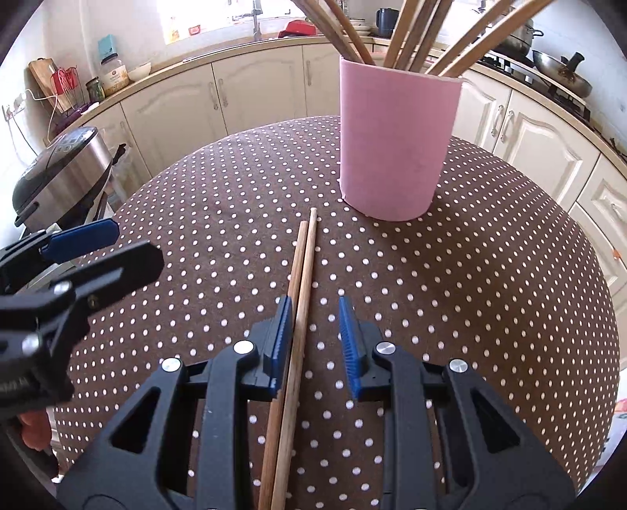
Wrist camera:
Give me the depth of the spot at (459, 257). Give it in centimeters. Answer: roughly 15.2 centimeters
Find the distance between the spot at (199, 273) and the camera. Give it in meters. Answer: roughly 0.156 meters
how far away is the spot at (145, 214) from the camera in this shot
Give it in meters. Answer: roughly 0.202 meters
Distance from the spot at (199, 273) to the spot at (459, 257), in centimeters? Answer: roughly 18.7 centimeters
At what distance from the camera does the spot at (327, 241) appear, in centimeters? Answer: roughly 16.8 centimeters
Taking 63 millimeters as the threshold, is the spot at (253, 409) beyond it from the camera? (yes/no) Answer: yes
